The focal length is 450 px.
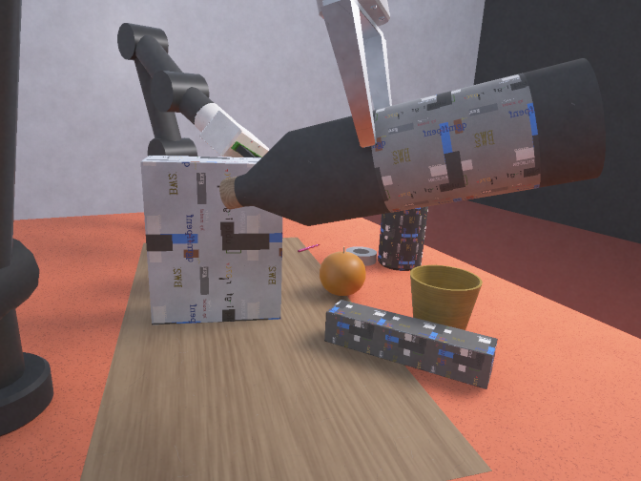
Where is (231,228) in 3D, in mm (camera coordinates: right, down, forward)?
(-113, -15, 573)

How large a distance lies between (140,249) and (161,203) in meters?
0.376

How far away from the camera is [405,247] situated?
0.814 meters

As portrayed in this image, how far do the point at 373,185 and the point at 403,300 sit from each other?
38.7 cm

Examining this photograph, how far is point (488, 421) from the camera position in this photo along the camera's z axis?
0.439 m

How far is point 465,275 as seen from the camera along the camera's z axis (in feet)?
1.993

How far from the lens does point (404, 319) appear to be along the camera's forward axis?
0.549m

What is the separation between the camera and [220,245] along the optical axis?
0.577 m

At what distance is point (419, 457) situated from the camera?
38.9 cm

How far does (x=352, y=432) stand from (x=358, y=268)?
0.992 feet

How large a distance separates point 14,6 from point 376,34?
28.5 cm

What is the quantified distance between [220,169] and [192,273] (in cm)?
14.0

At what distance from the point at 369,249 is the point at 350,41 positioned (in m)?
0.597

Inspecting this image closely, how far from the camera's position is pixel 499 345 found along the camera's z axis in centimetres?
58.5

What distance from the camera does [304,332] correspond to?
0.591m

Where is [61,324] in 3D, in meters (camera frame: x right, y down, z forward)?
(-0.336, 0.108, 0.584)

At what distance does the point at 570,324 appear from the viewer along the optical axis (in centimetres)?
65.0

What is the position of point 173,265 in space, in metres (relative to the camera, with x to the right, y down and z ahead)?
(-0.187, 0.032, 0.573)
